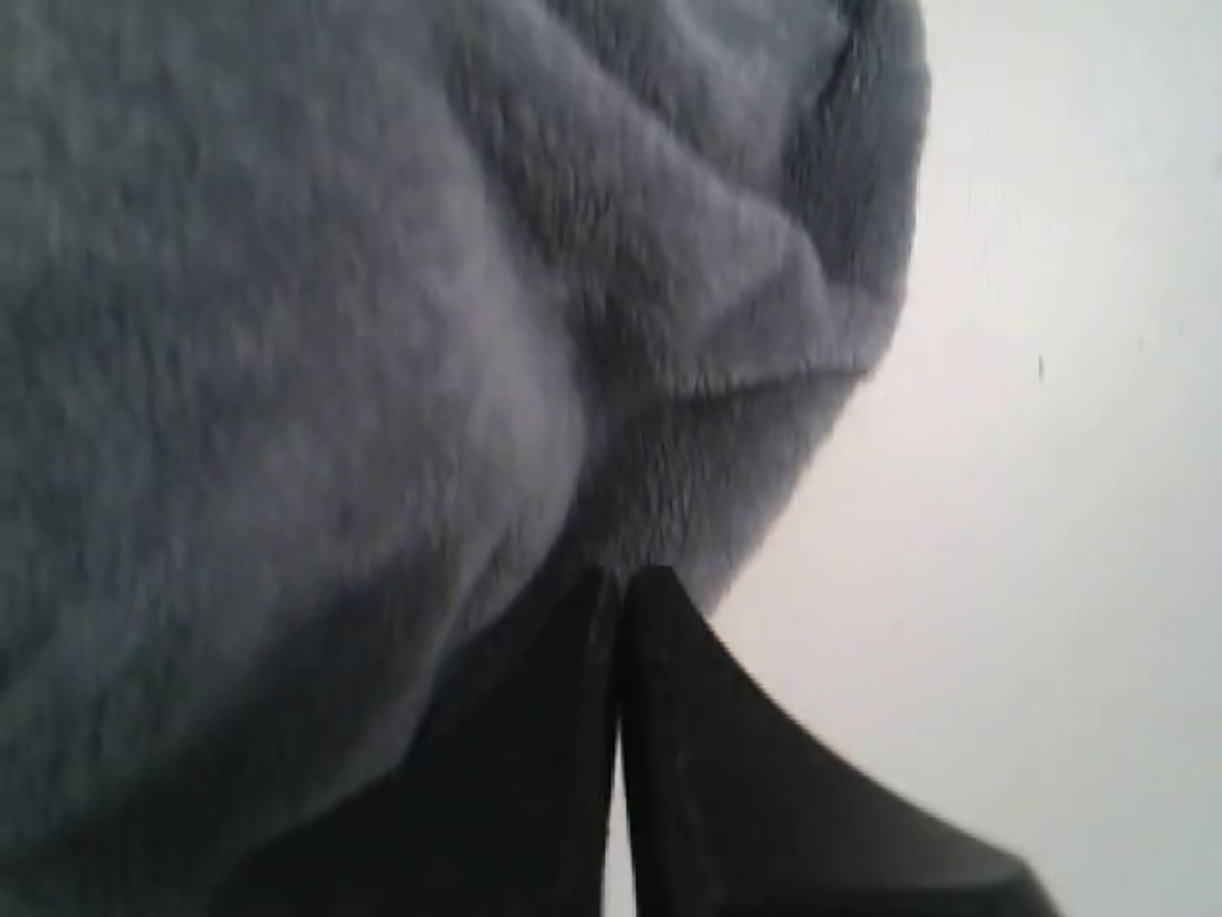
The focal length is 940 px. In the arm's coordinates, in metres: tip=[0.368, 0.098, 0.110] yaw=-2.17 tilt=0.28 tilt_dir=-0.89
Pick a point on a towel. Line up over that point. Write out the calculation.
Towel: at (344, 383)
Spot straight below the gripper: (576, 535)
Offset right in the image: about -0.038 m
Offset up in the image: about 0.037 m
Image right, in the arm's axes = (cos(yaw), sin(yaw)) = (cos(-2.17), sin(-2.17)) = (-0.564, -0.826)
Image up, in the arm's axes = (-sin(yaw), cos(yaw)) = (0.826, -0.564)
Move = offset right * image right + offset up * image up = -0.038 * (-0.564, -0.826) + 0.037 * (0.826, -0.564) = (0.052, 0.011) m
Target = tip + move = (0.368, 0.098) + (0.052, 0.011) = (0.420, 0.109) m
Distance to move = sqrt(0.052^2 + 0.011^2) = 0.053 m
Already lined up (within 0.02 m)? 0.053 >= 0.02, so no
